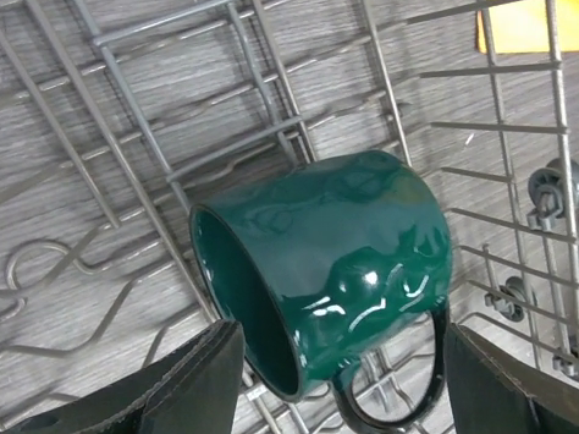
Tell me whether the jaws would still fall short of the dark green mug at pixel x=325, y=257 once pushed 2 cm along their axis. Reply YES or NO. YES
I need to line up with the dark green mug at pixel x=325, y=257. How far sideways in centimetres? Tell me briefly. For the dark green mug at pixel x=325, y=257: 0.6 cm left.
